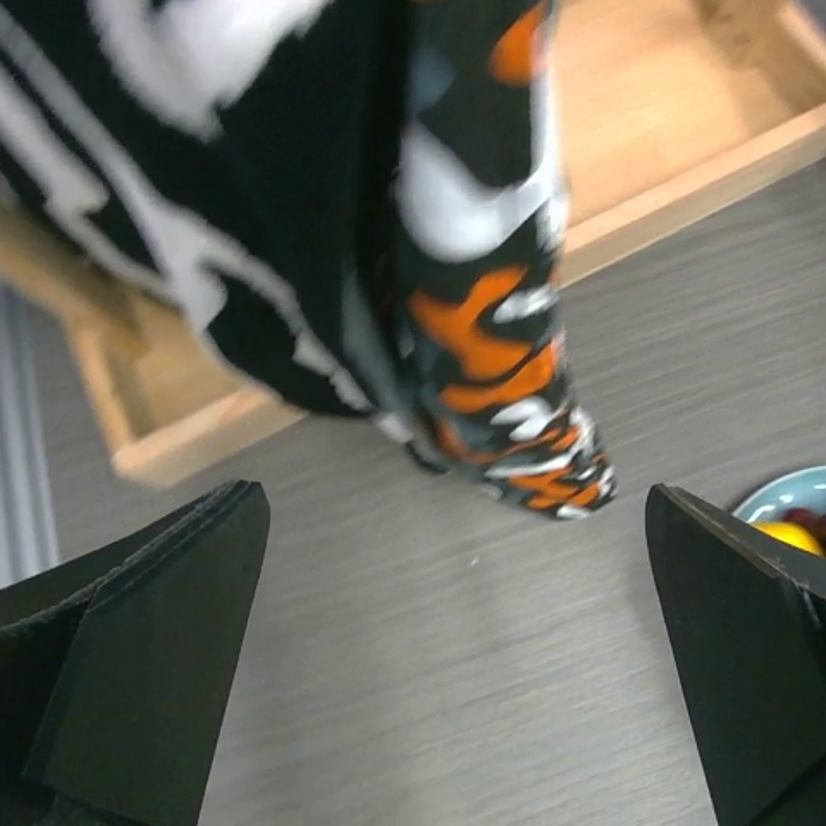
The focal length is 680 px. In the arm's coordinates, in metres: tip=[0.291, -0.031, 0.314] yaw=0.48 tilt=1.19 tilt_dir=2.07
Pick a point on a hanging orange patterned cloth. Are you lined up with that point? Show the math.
Hanging orange patterned cloth: pixel (496, 362)
Spot straight below the gripper: (485, 588)
Offset right in the image ≈ 0.010 m
Offset up in the image ≈ 0.047 m
Image right, in the arm's axes = (cos(yaw), sin(yaw)) = (cos(0.48), sin(0.48)) = (0.887, 0.462)
Image up, in the arm's axes = (-sin(yaw), cos(yaw)) = (-0.462, 0.887)
Move = offset right × image right + offset up × image up = 0.010 × (0.887, 0.462) + 0.047 × (-0.462, 0.887) = (-0.013, 0.046) m
New position = tip + move = (0.291, -0.031) + (-0.013, 0.046) = (0.278, 0.015) m
Length of the move = √((-0.013)² + 0.046²) = 0.048 m
Lined up (within 0.02 m)? 0.048 ≥ 0.02, so no
